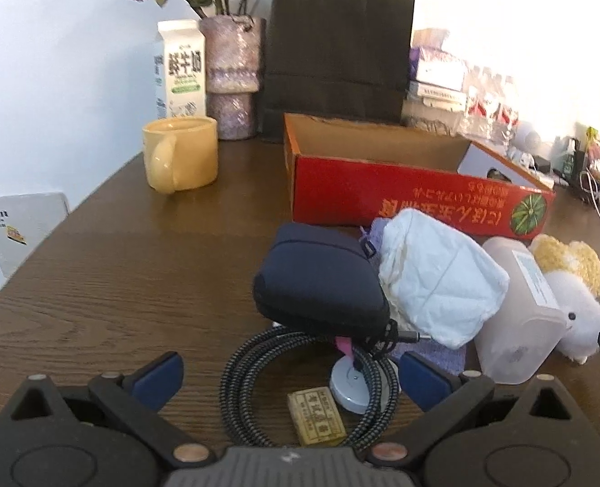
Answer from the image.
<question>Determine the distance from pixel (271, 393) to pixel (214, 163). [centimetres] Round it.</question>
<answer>32 centimetres</answer>
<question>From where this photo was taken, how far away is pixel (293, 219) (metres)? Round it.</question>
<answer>Maybe 0.33 metres.</answer>
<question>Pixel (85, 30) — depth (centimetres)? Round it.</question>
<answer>Around 55 centimetres.</answer>
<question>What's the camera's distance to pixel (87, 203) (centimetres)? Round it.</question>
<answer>Its depth is about 36 centimetres.</answer>
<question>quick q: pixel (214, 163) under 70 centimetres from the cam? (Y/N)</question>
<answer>Y.</answer>
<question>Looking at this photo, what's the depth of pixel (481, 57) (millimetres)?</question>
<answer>Somewhere near 616 millimetres.</answer>
